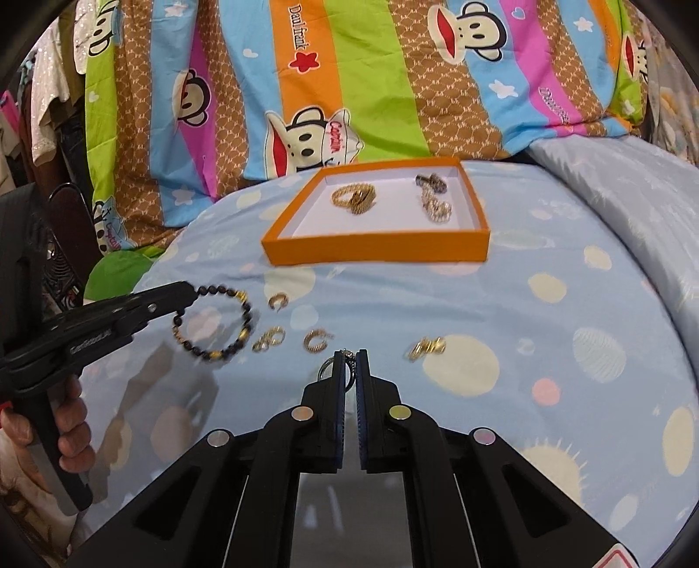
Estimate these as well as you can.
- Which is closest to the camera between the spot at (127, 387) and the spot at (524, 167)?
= spot at (127, 387)
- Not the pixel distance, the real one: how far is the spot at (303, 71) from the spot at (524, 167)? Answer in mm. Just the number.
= 488
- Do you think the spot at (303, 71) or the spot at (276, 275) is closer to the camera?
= spot at (276, 275)
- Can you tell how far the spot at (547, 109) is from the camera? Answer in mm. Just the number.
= 361
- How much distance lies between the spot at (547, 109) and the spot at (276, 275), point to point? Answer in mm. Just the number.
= 631
